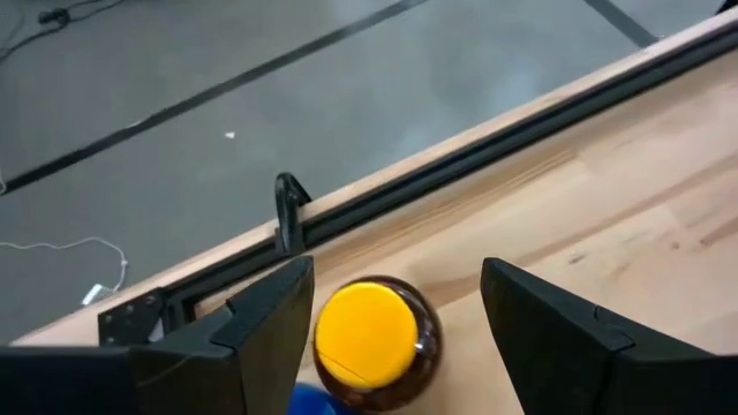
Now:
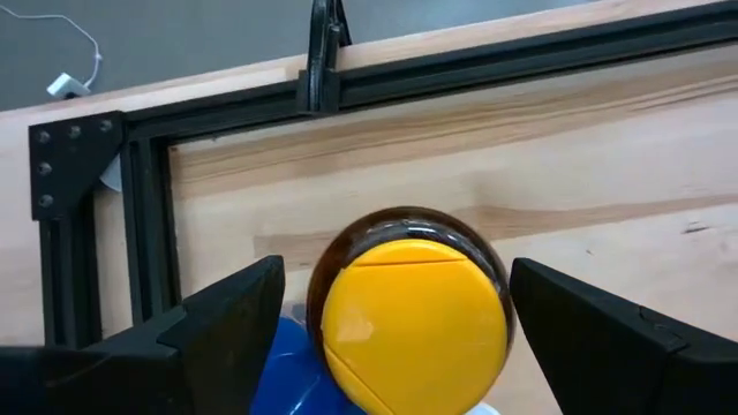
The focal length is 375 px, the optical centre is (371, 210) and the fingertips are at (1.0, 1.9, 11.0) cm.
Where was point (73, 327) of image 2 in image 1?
out of view
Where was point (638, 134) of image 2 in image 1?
[513, 206]
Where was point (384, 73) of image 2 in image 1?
[332, 214]
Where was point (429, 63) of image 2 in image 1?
[359, 201]
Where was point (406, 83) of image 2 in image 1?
[348, 217]
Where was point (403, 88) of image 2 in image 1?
[346, 220]
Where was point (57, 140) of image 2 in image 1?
[117, 318]
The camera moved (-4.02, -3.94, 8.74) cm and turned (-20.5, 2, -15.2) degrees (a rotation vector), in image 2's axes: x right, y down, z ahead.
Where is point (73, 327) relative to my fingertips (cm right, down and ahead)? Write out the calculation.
Same point in image 1: out of view, so can't triangulate
Estimated depth ~ 21.9 cm
Right of the camera ~ -17.7 cm
Down from the camera ~ 7.0 cm
From the fingertips = (right, down, depth) - fingertips = (-17.7, 7.0, 21.9) - (1.0, 1.9, 11.0) = (-18.7, 5.1, 10.9) cm
Between the fingers? no
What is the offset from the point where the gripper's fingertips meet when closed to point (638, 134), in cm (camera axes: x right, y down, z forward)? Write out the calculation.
Same point in image 1: (513, 206)
Lens distortion: small
Without the rotation = (513, 206) rotated by (20.5, -2, 15.2) degrees = (519, 107)
Shift in x = 519 - 638 = -119 px
Pixels from centre = 519 - 371 = 148 px
Depth = (focal length * move right - pixels from centre * move ahead) / shift = (375 * (-4.02) - 148 * 8.74) / (-119) = (-1507.5 - 1293.52) / (-119) = -2801.02 / (-119) = 23.5 cm
Right of the camera ~ 17.0 cm
Down from the camera ~ -4.8 cm
From the fingertips = (right, down, depth) - fingertips = (17.0, -4.8, 23.5) - (1.0, 1.9, 11.0) = (16.0, -6.7, 12.5) cm
Between the fingers? no
